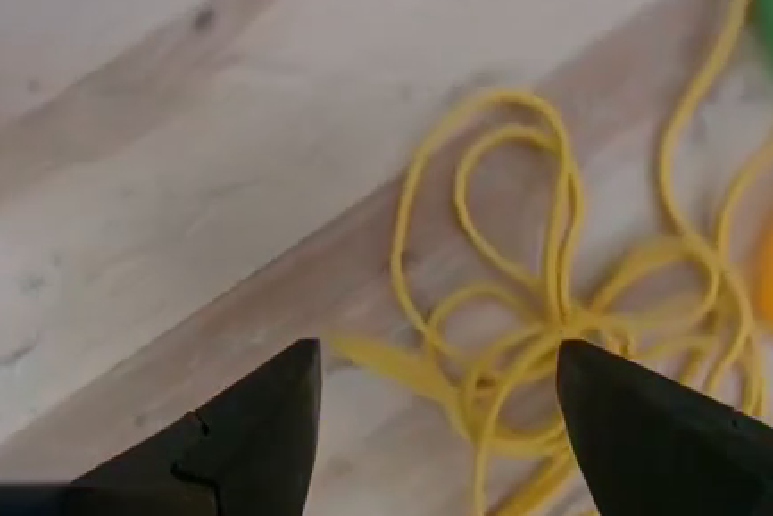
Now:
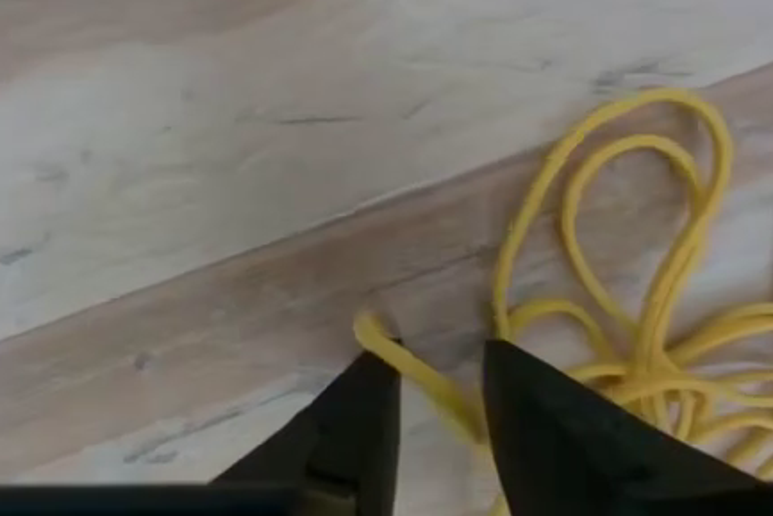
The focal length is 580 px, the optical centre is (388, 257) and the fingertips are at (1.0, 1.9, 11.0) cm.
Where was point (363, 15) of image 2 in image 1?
[246, 97]
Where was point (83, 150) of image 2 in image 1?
[53, 258]
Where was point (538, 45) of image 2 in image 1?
[386, 81]
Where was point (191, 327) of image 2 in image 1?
[175, 380]
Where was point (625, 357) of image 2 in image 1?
[542, 316]
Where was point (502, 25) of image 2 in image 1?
[354, 75]
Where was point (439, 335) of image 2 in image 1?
[386, 335]
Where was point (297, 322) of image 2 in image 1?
[263, 353]
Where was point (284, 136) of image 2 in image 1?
[211, 206]
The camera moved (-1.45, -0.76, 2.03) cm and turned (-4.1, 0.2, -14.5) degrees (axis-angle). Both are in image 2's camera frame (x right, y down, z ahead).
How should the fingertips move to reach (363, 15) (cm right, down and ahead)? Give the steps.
Match in image 1: (246, 97)
Lens distortion: small
Without the rotation = (246, 97) rotated by (4.1, -0.2, 14.5) degrees = (291, 20)
Disparity in x = 291 - 363 = -72 px
Pixels from centre = 291 - 388 = -97 px
Depth = (focal length * move right - pixels from centre * move ahead) / disparity = (580 * (-1.45) - (-97) * 2.03) / (-72) = (-841 - (-196.91)) / (-72) = -644.09 / (-72) = 8.9 cm
Right of the camera = (x - centre x) * depth / focal length = (363 - 388) * 8.9 / 580 = -0.4 cm
Down from the camera = (y - centre y) * depth / focal length = (15 - 257) * 8.9 / 580 = -3.7 cm
Offset = (right, down, depth) - fingertips = (-0.4, -3.7, 8.9) - (1.0, 1.9, 11.0) = (-1.4, -5.6, -2.1) cm
Would closing now pinch that exact spot? no
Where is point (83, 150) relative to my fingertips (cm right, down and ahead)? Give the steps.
Match in image 1: (53, 258)
Lens distortion: small
Without the rotation = (53, 258) rotated by (4.1, -0.2, 14.5) degrees = (64, 132)
Disparity in x = 64 - 83 = -19 px
Pixels from centre = 64 - 388 = -324 px
Depth = (focal length * move right - pixels from centre * move ahead) / disparity = (580 * (-1.45) - (-324) * 2.03) / (-19) = (-841 - (-657.72)) / (-19) = -183.28 / (-19) = 9.6 cm
Right of the camera = (x - centre x) * depth / focal length = (83 - 388) * 9.6 / 580 = -5.0 cm
Down from the camera = (y - centre y) * depth / focal length = (150 - 257) * 9.6 / 580 = -1.8 cm
Offset = (right, down, depth) - fingertips = (-5.0, -1.8, 9.6) - (1.0, 1.9, 11.0) = (-6.0, -3.7, -1.4) cm
Would closing now pinch that exact spot? no
